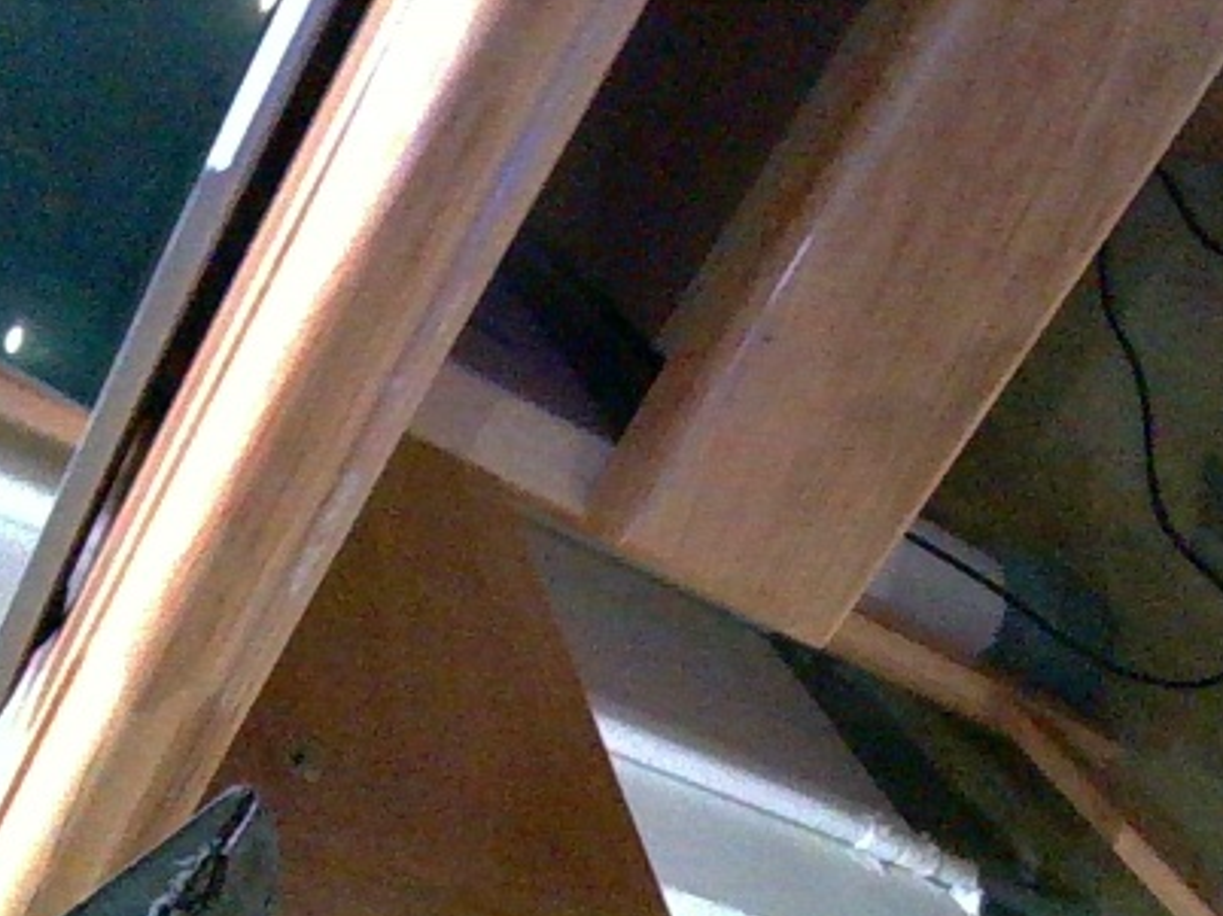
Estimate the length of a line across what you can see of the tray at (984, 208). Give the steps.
Actual size ~ 4.8 cm
Edge pixels: (823, 82), (1088, 261)
Size in pixels = sqrt((1088 - 823)**2 + (261 - 82)**2) = 320 px
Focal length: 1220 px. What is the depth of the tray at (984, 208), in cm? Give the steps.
Depth = focal length * actual size / size in pixels = 1220 * 4.8 / 320 = 18.3 cm
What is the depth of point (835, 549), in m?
0.197
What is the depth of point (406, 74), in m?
0.152
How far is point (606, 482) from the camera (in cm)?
19.8
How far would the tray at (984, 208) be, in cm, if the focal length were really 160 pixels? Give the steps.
Depth = focal length * actual size / size in pixels = 160 * 4.8 / 320 = 2.4 cm
